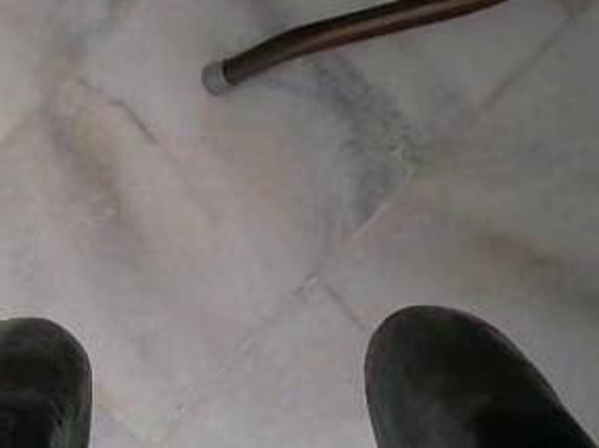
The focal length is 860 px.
The depth of the point at (468, 137) is 71 cm.
Along the camera's viewing axis, the point at (357, 285) is 68 cm out.
The distance from the camera to the point at (409, 122) comes out to 71 cm.
The z-distance from the camera to the point at (501, 114) is 72 cm.
The depth of the point at (122, 340) is 66 cm.
Measured from the camera, the point at (109, 72) is 72 cm away.
